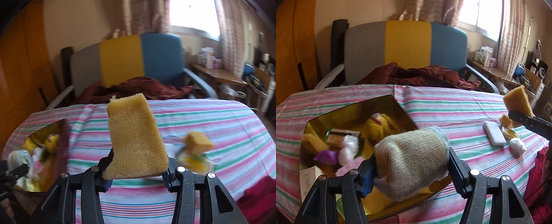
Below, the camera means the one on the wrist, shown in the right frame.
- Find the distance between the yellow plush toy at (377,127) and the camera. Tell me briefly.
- 24.8 centimetres.
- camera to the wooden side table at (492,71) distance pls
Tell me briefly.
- 97.4 centimetres, roughly.
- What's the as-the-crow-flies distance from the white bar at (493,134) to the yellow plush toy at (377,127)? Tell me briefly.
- It comes to 33.6 centimetres.
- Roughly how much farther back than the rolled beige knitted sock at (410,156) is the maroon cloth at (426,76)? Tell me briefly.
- Just about 50.7 centimetres.
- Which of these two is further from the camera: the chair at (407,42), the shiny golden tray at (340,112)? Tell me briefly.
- It would be the chair.
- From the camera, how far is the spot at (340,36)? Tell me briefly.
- Looks like 75.4 centimetres.
